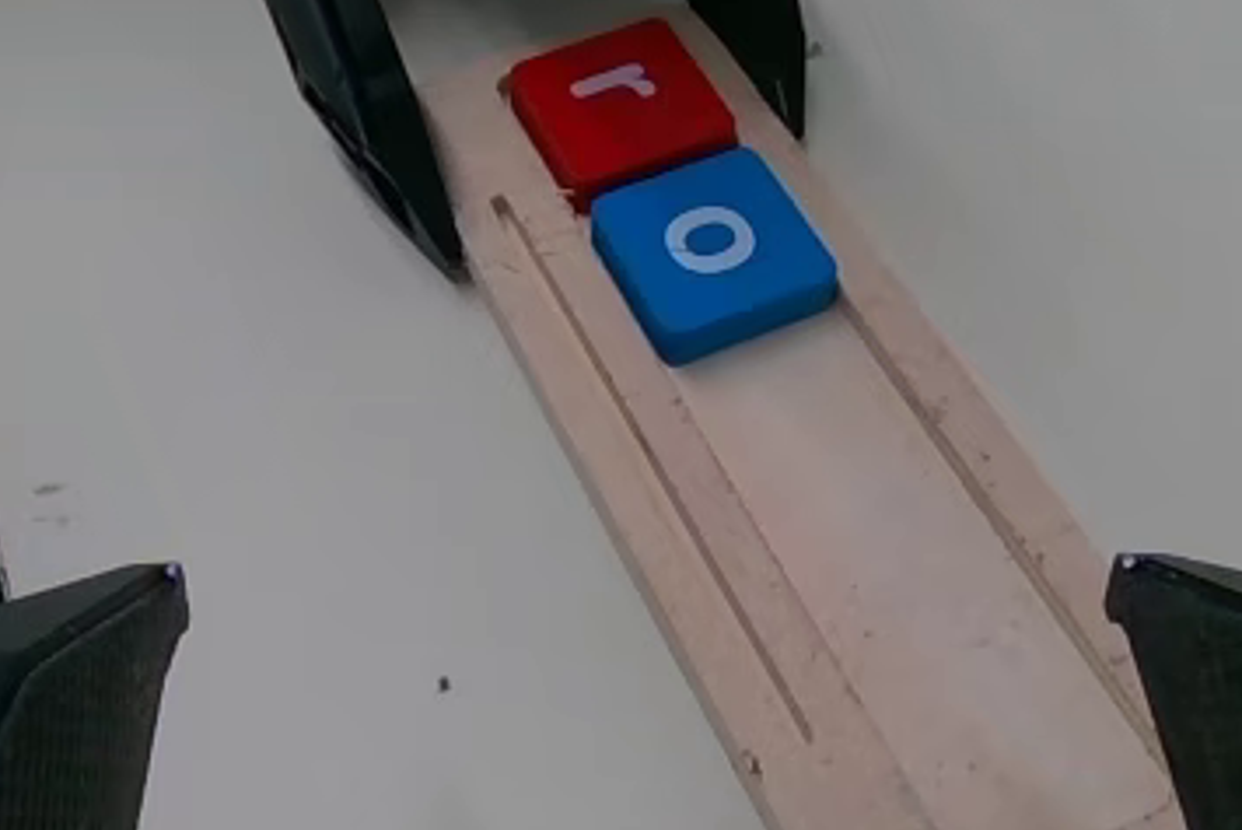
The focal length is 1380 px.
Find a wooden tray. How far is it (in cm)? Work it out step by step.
Position in the image: (865, 576)
Endpoints: (630, 562), (970, 381)
Span in the image = √((970 - 630)² + (562 - 381)²) = 385 px
Actual span ≈ 6.2 cm
Depth = focal length · actual span / span in the image = 1380 · 6.2 / 385 = 22.2 cm
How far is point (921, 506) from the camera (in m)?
0.21
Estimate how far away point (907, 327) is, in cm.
22.1
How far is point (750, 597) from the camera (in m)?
0.20
